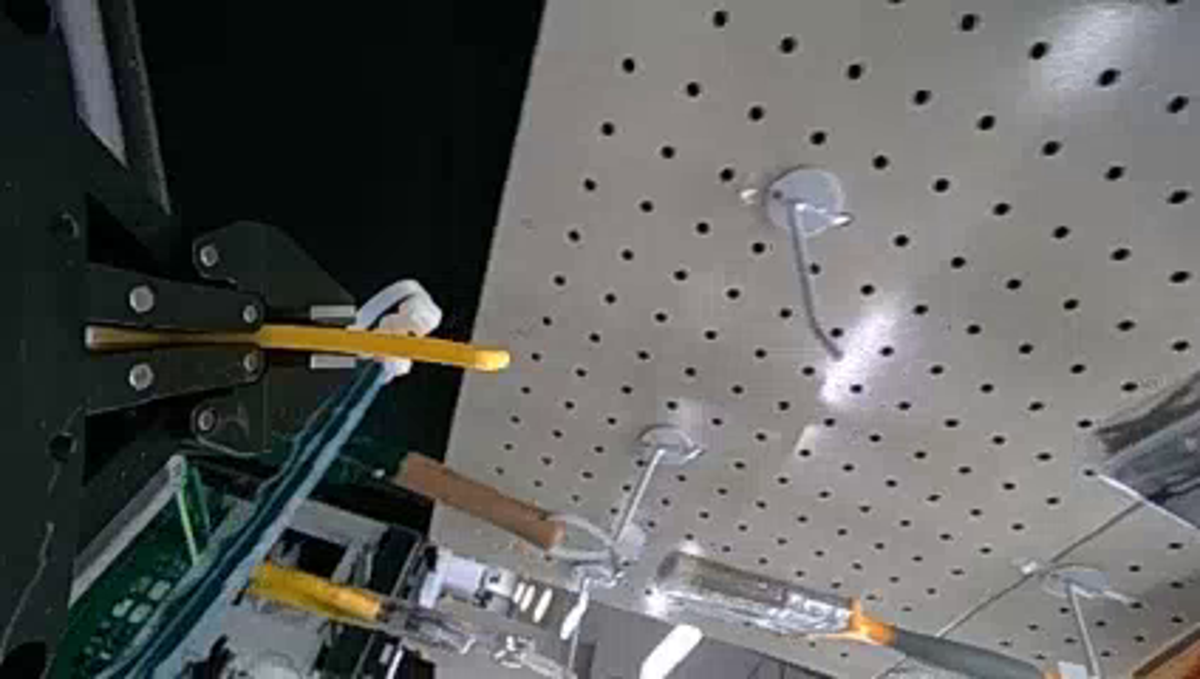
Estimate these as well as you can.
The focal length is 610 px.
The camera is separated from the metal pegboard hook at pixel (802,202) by 27.7 cm.
